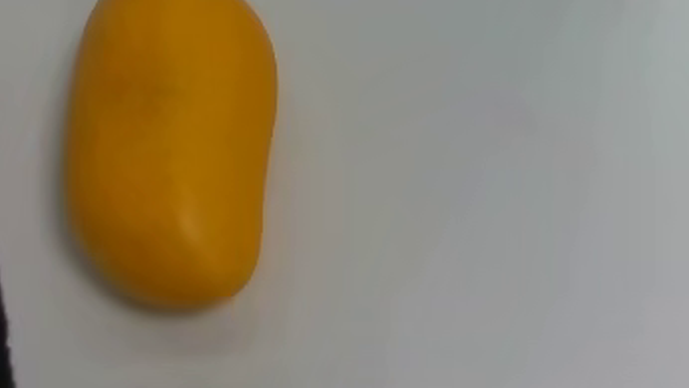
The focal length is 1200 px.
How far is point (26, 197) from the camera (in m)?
0.405
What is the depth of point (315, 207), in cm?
40.9
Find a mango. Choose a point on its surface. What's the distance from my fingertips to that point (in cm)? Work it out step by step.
Where the fingertips would meet: pixel (528, 325), depth ≈ 12.0 cm
Mango: pixel (174, 90), depth ≈ 37.2 cm
Forward = object depth − fingertip depth = 37.2 − 12.0 = 25.2 cm
Right of the fingertips ≈ -10.0 cm
Down from the fingertips ≈ -0.8 cm
Straight-line distance = √(forward² + right² + down²) = √(25.2² + (-10.0)² + (-0.8)²) = 27.1 cm
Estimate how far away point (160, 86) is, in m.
0.373
